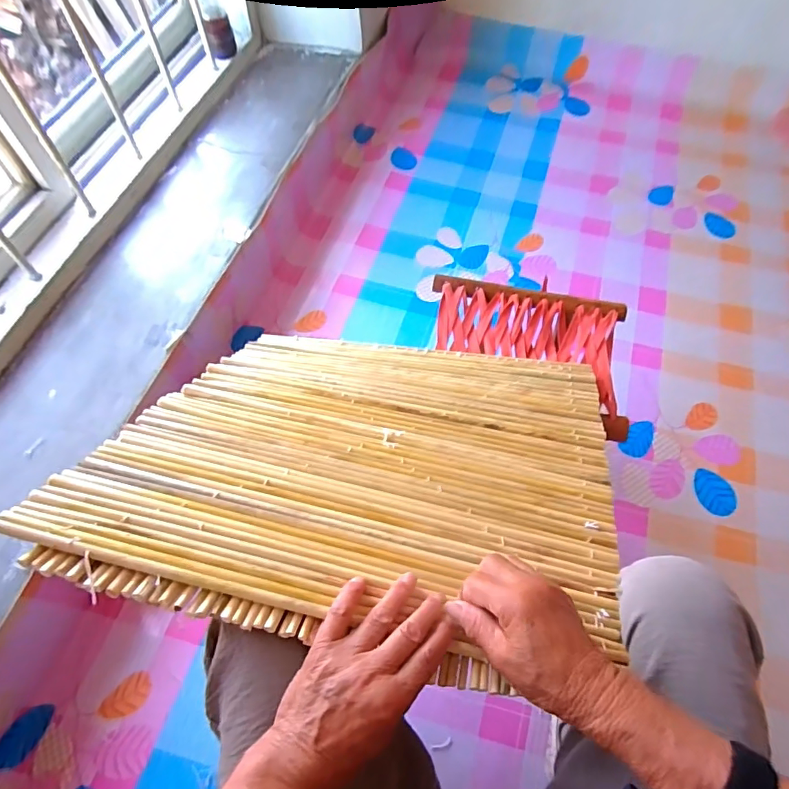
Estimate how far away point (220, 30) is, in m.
0.952
